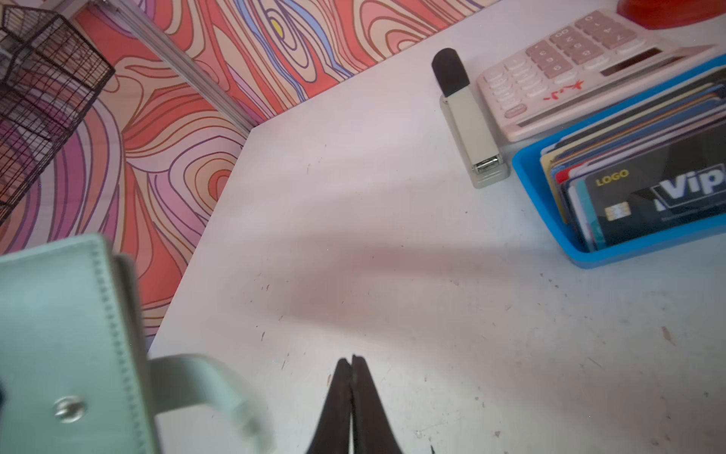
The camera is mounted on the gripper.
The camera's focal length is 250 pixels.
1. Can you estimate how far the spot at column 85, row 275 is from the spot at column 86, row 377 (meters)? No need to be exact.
Around 0.03 m
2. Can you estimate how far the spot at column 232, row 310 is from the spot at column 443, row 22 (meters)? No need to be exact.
Around 0.56 m
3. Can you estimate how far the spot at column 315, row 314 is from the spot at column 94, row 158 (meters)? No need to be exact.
Around 0.54 m
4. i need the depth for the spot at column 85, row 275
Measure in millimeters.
Around 82 mm
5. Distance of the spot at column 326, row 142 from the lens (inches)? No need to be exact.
Around 18 in
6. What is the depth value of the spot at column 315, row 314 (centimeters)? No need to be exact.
Around 30 cm
